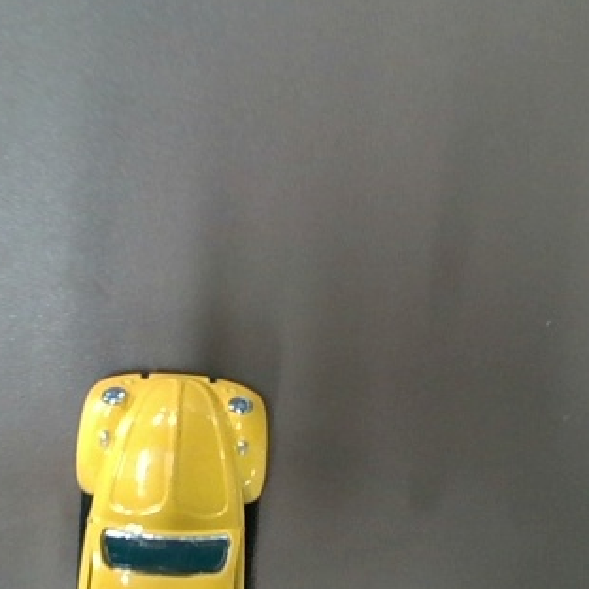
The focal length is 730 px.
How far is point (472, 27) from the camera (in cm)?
18.3
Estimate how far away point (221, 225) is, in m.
0.183
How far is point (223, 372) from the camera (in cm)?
18.8
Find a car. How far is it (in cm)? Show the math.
Location: (170, 442)
Endpoints: (80, 571), (244, 579)
Span in pixels = sqrt((244 - 80)^2 + (579 - 571)^2) = 164 px
Actual span: about 3.8 cm
Depth = focal length * actual span / span in pixels = 730 * 3.8 / 164 = 16.9 cm
